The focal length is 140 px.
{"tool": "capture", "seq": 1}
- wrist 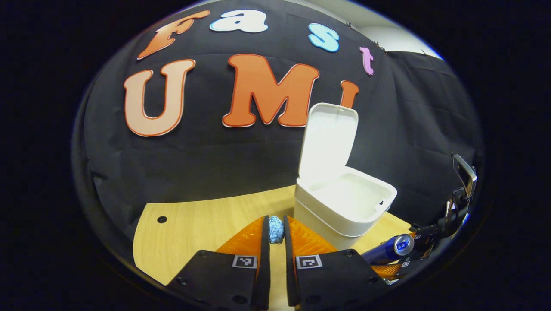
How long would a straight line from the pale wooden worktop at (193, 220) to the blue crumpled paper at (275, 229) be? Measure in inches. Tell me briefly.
About 21 in apart.
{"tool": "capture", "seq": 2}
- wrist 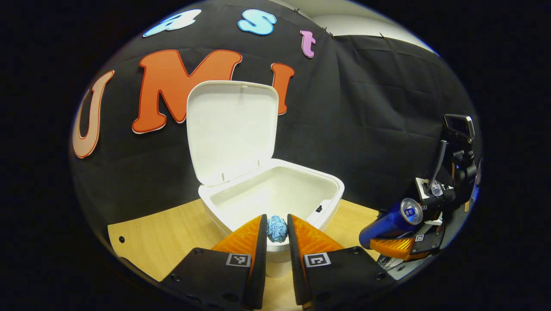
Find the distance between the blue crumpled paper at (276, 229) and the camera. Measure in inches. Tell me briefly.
The camera is 5 in from the blue crumpled paper at (276, 229).
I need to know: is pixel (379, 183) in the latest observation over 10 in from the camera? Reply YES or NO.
YES
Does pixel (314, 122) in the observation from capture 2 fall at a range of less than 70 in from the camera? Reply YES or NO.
YES
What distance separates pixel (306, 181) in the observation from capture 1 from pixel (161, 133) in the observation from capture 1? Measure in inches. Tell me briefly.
Around 19 in, point to point.
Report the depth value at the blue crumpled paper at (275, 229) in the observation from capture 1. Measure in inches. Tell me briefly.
I'd estimate 5 in.
